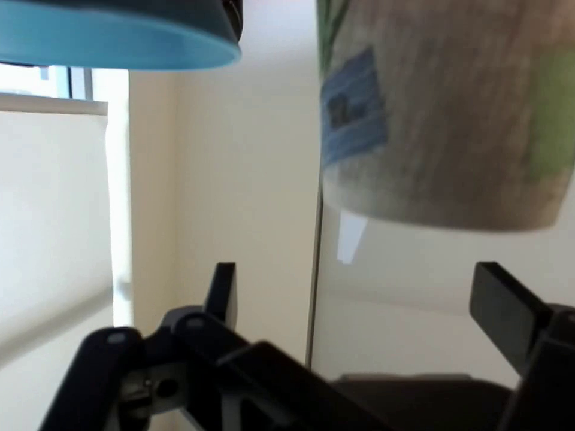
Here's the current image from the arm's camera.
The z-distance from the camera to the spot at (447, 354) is 1.253 metres.
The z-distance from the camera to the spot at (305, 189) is 1.293 metres.
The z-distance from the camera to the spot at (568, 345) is 0.101 metres.
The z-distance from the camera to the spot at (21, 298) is 1.048 metres.
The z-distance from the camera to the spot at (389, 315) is 1.285 metres.
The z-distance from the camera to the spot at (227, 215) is 1.383 metres.
